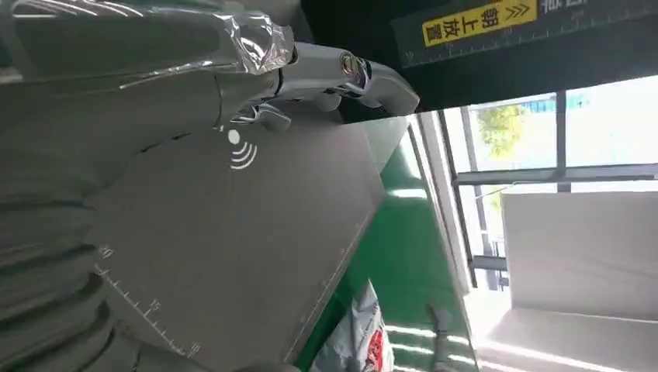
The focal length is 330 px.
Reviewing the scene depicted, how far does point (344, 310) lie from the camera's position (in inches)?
18.01

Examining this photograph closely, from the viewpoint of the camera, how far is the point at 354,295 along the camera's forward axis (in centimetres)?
48.9

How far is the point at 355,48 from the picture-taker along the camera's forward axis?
0.364m
